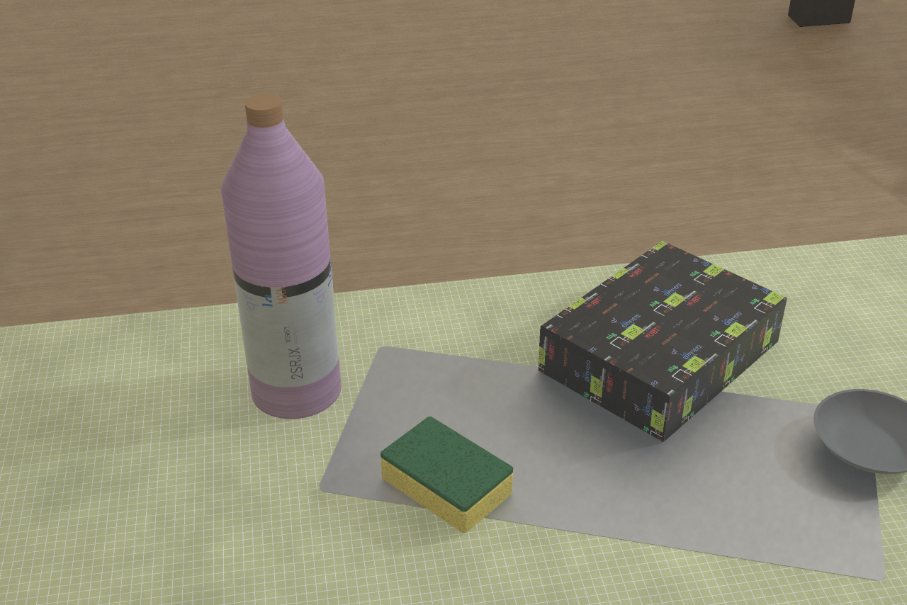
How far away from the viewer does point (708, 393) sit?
1095 millimetres

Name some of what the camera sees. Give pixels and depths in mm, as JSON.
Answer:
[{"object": "bowl", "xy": [865, 429], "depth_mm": 1068}, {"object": "bottle", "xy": [282, 267], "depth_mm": 987}]

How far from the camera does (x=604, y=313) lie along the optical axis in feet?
3.691

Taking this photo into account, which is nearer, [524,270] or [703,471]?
[703,471]

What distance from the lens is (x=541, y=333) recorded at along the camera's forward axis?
1114 millimetres

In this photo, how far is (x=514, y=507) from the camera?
0.998 m

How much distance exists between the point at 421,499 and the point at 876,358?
49.7 cm

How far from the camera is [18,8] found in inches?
157.58

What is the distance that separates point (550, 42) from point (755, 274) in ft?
8.531

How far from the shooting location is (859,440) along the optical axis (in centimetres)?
105.6

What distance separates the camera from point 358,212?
2922mm

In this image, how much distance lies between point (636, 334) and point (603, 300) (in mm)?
60

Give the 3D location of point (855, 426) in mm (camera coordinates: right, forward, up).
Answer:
(375, 1071, -116)

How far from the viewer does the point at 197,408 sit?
3.622ft

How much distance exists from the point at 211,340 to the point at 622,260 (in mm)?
1695

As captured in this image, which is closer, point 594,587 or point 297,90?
point 594,587

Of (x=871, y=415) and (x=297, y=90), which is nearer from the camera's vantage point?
(x=871, y=415)

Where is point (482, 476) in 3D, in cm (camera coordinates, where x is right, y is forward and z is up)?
(2.5, 98.2, -14.9)
